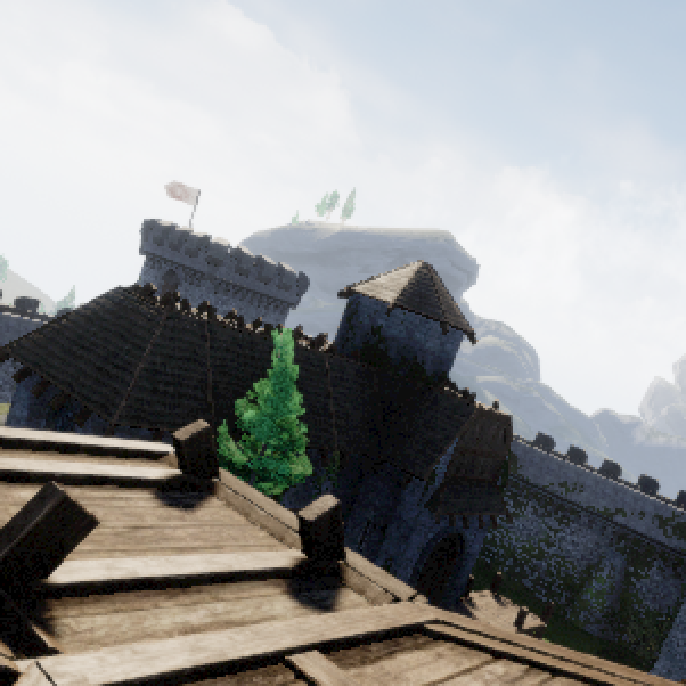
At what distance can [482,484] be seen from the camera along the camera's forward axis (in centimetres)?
3050

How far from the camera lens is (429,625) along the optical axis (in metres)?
4.59

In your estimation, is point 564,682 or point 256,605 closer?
point 256,605

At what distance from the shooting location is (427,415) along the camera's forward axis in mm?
29264

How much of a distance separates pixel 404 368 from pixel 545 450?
104 ft

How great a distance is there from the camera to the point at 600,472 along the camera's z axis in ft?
181

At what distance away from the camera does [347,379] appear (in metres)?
28.8

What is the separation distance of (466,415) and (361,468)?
474 centimetres

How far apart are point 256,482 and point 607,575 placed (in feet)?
118

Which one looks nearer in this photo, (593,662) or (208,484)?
(593,662)

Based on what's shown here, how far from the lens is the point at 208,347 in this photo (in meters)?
23.4

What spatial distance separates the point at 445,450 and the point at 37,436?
2318 centimetres

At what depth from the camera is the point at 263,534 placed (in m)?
5.42

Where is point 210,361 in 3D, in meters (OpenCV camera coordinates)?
(-4.14, 0.72, 23.34)

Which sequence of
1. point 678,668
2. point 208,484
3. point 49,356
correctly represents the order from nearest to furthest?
1. point 208,484
2. point 49,356
3. point 678,668

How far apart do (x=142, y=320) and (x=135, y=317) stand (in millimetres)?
341

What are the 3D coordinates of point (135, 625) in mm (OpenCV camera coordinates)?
(-1010, 1400, 3480)

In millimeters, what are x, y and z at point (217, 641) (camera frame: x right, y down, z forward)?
(-602, 1461, 3422)

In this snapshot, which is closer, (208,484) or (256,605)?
(256,605)

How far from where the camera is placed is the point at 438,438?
28.3 metres

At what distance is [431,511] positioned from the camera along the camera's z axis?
27332mm

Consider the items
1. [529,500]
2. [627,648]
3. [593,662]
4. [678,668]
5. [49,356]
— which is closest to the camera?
[593,662]

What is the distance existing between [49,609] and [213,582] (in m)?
1.07
